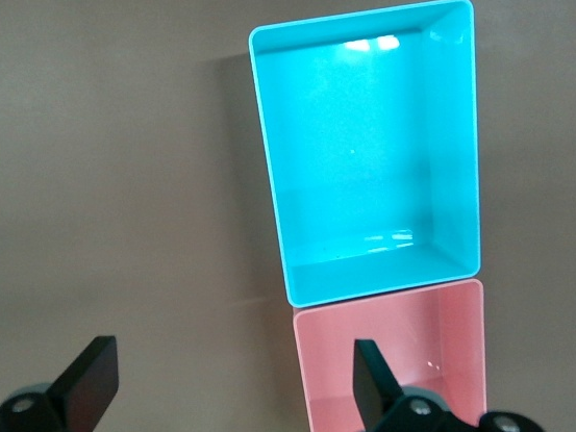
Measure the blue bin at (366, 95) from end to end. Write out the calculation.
Real size ≈ 31.8 cm
Edges: (358, 12), (400, 288)
Size in pixels = √((400 - 358)² + (288 - 12)²) = 279 px
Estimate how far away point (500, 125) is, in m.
0.552
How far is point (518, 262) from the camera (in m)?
0.599
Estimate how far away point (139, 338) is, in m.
0.582
